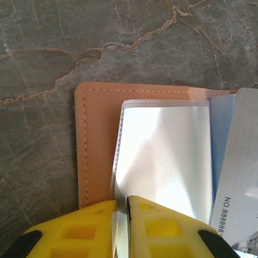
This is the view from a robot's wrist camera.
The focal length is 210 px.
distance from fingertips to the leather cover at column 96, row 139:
32mm
